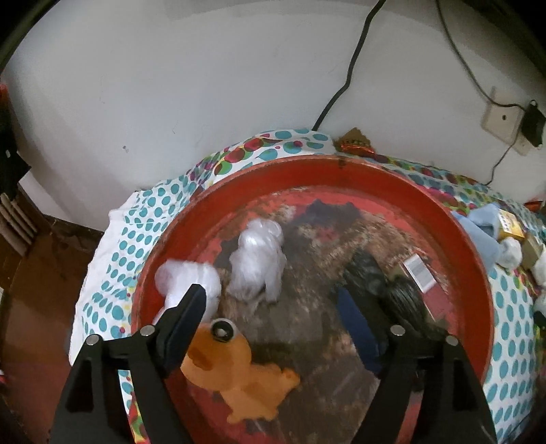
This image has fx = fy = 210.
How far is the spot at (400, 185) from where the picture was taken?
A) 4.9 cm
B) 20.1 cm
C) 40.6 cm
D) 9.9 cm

B) 20.1 cm

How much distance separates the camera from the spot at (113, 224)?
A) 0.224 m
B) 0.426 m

B) 0.426 m

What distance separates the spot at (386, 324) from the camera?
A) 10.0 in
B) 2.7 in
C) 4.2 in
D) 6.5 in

B) 2.7 in

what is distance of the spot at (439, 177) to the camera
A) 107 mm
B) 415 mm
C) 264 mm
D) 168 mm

C) 264 mm

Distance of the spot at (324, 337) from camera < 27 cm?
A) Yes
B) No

A) Yes

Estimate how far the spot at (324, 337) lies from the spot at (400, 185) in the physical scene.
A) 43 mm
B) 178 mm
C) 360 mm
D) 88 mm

B) 178 mm

